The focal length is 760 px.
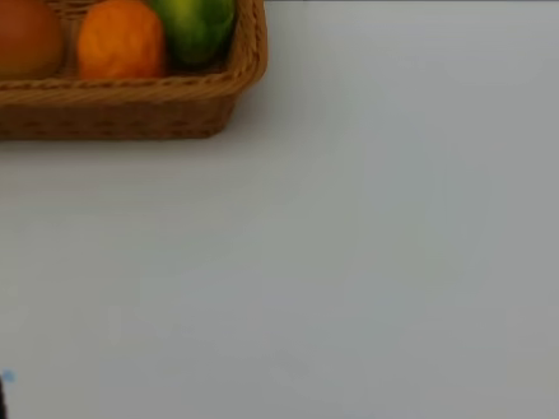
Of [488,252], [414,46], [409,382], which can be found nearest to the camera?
[409,382]

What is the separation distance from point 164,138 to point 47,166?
3.23 inches

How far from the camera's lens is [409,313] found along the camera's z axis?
444 mm

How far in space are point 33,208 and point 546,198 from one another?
33.4cm

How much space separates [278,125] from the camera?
554mm

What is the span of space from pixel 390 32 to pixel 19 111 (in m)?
0.304

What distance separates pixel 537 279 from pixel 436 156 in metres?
0.115

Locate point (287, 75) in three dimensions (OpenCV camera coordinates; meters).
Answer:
(0.006, -0.103, 0.593)

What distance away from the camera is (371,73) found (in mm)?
595

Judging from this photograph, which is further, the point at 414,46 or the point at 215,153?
the point at 414,46

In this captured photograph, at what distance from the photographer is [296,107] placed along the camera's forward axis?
0.567m

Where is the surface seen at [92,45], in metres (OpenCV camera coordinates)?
(-0.120, -0.106, 0.493)

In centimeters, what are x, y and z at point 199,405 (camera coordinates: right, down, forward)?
(-4.2, 10.3, 40.3)

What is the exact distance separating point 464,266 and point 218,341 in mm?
156

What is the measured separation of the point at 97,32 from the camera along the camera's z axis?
19.40 inches

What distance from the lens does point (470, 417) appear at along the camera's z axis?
0.401 metres

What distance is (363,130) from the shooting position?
55.1 centimetres

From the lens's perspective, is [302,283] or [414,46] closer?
[302,283]

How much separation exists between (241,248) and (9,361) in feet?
0.486

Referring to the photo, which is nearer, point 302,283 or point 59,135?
point 302,283

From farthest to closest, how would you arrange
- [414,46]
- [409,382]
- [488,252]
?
[414,46]
[488,252]
[409,382]

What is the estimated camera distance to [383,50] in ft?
2.018

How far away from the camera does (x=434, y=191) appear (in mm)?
511
